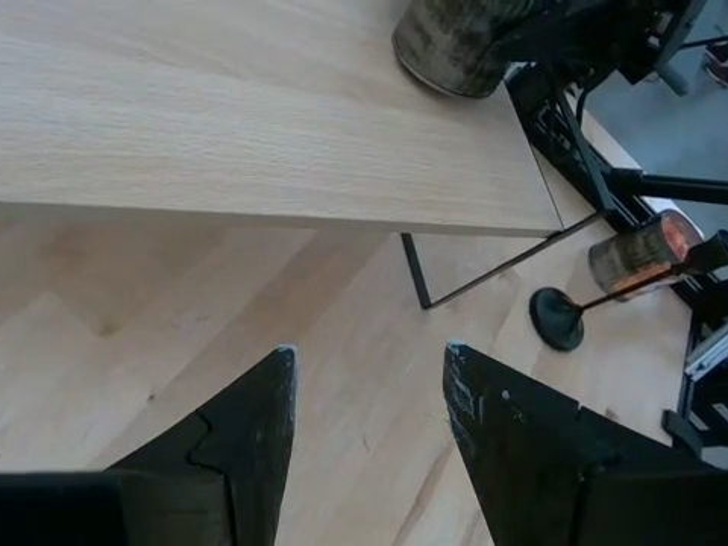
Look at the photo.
How much farther off is point 493,105 than point 613,436?
=> 28.1 cm
How much distance separates the camera from point 389,225?
=> 25.6 cm
Does point 643,100 fall at a range of less than 600 cm from the camera?
=> yep
What's the camera depth reading for point 709,196?
=> 59.3 cm
